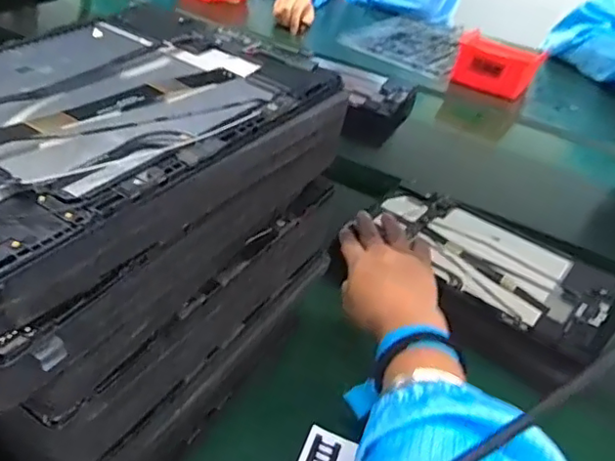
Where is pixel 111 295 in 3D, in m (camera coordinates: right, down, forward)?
(-0.077, 0.026, 0.218)

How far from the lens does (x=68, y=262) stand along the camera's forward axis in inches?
7.57

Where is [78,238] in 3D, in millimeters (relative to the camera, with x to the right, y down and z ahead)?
(-80, 3, 192)

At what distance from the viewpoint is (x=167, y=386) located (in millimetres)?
298

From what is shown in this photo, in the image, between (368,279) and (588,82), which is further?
(588,82)

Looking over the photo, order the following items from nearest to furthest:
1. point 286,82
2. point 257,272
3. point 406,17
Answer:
point 286,82 → point 257,272 → point 406,17

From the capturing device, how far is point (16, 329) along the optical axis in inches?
7.17

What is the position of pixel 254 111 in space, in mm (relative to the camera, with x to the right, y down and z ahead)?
(-26, -56, 272)

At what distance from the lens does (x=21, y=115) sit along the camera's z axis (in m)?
0.24

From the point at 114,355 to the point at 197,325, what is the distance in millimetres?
63

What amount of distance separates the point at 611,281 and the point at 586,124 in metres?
0.57

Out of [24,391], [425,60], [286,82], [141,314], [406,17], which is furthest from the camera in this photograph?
[406,17]

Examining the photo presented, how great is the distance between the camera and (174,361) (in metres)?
0.29

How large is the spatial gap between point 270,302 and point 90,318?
0.582 ft

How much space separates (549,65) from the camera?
1195mm

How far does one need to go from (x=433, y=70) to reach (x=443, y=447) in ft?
2.83

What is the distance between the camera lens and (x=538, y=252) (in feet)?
2.05

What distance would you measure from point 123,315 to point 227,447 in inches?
8.54

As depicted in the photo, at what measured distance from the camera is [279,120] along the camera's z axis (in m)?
0.28

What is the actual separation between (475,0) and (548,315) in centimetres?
228.0

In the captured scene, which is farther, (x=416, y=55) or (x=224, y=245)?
(x=416, y=55)

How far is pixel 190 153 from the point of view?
0.24m

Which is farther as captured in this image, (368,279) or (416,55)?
(416,55)
